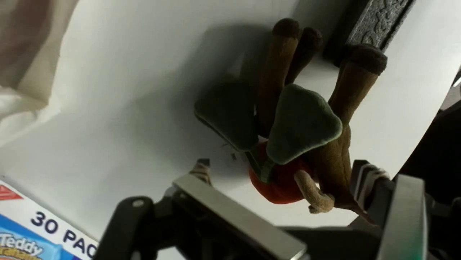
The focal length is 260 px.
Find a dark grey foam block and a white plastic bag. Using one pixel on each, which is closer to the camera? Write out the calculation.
Dark grey foam block: at (373, 17), depth ≈ 26.4 cm
White plastic bag: at (34, 19), depth ≈ 23.7 cm
Depths: 23.7 < 26.4
Closer: white plastic bag
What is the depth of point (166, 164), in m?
0.343
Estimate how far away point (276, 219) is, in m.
0.408
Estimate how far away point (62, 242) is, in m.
0.334
